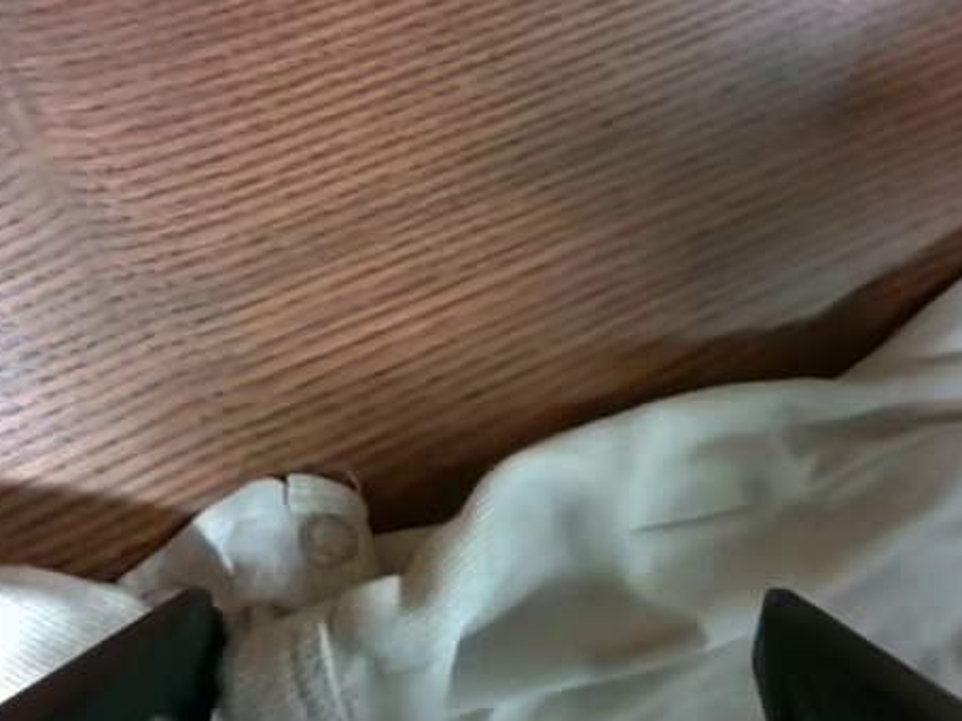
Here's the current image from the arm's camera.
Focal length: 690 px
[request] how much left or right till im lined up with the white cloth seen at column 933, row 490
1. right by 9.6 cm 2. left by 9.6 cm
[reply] 1
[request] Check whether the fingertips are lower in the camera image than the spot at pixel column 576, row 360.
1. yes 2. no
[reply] 1
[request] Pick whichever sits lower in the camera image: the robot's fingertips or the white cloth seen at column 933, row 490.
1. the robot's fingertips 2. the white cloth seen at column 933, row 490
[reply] 1
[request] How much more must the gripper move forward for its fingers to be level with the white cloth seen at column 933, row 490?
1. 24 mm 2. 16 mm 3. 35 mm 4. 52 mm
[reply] 4
